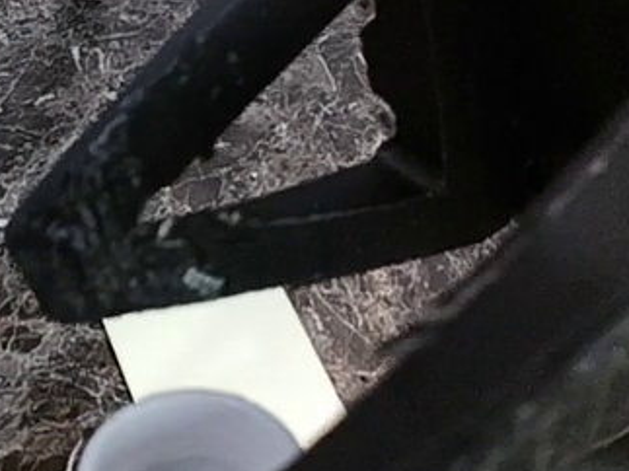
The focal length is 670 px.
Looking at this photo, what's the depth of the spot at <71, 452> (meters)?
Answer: about 0.265 meters
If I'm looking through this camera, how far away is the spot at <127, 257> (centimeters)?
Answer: about 7.6 centimeters
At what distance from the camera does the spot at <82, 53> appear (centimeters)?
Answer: about 40.5 centimeters
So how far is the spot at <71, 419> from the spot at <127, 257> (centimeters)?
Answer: about 22.8 centimeters
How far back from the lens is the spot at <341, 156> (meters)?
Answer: about 0.480 meters
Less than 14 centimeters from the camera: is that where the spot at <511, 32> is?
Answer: yes
